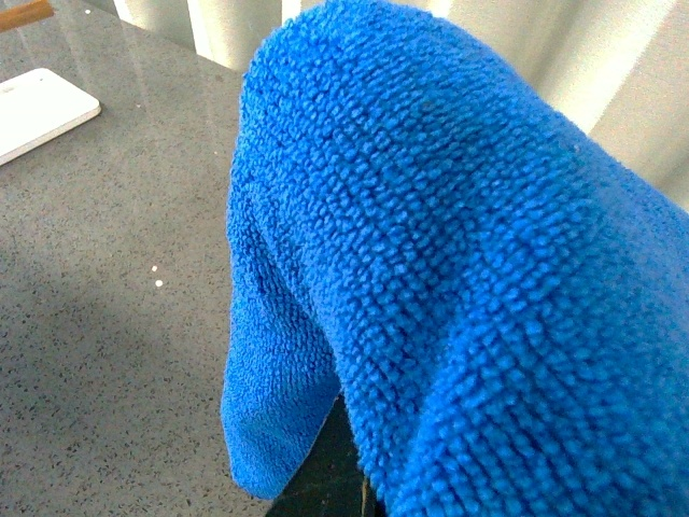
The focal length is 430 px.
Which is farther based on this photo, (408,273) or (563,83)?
(563,83)

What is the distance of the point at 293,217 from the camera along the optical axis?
0.07m

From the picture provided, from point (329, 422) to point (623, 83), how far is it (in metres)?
0.40

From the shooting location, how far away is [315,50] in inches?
2.70

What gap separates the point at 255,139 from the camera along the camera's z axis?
0.246ft

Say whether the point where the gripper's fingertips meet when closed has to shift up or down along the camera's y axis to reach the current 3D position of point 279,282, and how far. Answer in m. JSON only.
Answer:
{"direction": "up", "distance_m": 0.019}

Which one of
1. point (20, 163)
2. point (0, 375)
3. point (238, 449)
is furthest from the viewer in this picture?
point (20, 163)

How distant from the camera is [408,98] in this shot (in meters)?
0.06

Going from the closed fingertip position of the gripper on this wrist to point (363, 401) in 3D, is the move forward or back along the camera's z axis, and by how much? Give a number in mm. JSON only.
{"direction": "back", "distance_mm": 38}

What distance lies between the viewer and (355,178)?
0.209ft

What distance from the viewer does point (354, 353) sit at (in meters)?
0.06

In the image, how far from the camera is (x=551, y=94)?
0.42 meters

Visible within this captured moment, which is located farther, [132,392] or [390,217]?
[132,392]

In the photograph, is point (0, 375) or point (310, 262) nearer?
point (310, 262)

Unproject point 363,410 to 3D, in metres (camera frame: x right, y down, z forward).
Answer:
(0.003, 0.022, 0.063)

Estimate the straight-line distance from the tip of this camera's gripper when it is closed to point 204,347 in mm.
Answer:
274

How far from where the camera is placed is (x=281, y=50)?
0.236ft

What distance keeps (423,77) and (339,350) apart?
4.3 cm

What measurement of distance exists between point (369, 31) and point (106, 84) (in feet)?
1.96

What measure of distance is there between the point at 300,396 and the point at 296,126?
0.203 feet

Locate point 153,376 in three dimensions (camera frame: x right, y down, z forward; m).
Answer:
(-0.145, 0.086, 0.323)

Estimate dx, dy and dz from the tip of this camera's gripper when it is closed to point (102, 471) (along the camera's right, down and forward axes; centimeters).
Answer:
(-16.8, 11.5, 18.1)

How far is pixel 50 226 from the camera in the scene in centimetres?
39.5

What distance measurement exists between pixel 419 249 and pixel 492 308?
0.01m

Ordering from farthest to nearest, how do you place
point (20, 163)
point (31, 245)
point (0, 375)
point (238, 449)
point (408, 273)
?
point (20, 163) > point (31, 245) > point (0, 375) > point (238, 449) > point (408, 273)

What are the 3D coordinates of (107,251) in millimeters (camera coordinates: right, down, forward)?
(-215, -11, 386)

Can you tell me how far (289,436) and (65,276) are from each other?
34.1cm
